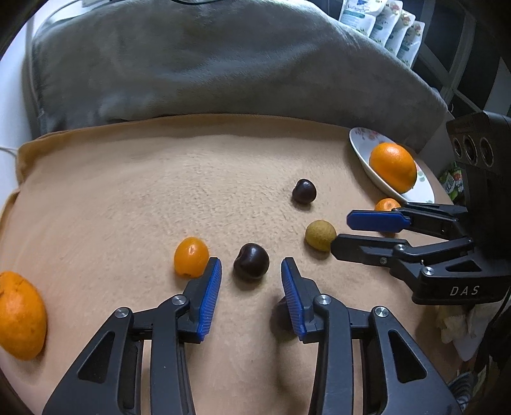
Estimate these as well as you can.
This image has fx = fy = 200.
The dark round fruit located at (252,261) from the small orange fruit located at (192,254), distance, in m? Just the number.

0.040

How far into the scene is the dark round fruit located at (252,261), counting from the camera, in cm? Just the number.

12.5

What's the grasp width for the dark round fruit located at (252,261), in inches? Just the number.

0.9

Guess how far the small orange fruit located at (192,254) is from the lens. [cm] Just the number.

12.1

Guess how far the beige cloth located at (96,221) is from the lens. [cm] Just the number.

13.3

